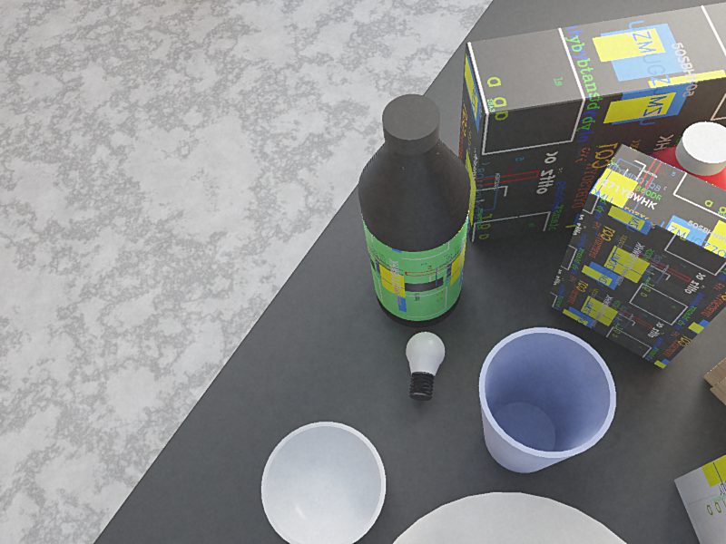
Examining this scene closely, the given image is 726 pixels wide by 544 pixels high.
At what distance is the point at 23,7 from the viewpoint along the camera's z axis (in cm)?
198.9

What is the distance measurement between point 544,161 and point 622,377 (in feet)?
0.553

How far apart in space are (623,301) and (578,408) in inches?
3.19

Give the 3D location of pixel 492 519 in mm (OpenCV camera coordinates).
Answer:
(85, 162, 429)

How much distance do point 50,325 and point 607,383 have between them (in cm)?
141.7

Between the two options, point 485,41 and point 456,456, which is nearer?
point 485,41

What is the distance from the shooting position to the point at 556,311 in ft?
1.660

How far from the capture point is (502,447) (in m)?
0.386

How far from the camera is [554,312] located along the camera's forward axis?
1.660ft

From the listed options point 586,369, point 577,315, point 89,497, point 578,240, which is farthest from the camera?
point 89,497

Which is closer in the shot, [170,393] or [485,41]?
[485,41]

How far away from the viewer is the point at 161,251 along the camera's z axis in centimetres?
155.8

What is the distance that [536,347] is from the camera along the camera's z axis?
0.397 m

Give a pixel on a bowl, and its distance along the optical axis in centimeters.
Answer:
[323,485], 46.1 centimeters

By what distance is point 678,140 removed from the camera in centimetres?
44.4

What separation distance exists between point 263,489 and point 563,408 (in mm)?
207

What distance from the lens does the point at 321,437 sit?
0.463m

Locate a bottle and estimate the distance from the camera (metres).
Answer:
[415,215], 0.372 metres

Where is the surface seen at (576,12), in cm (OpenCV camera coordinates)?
(20.9, -25.4, 64.1)
